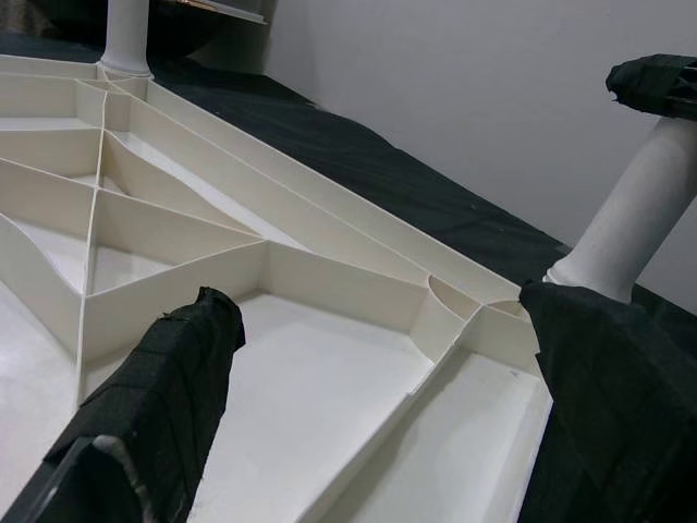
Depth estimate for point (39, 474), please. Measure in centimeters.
Close to 5.5 centimeters.
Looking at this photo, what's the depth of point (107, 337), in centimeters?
Roughly 18.5 centimeters from the viewpoint.
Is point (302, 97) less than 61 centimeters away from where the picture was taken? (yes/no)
No
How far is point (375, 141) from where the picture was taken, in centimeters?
69.4 centimeters or so.
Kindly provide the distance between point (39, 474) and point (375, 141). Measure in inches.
Around 26.7 inches, point to point.
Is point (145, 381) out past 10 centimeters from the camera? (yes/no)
No
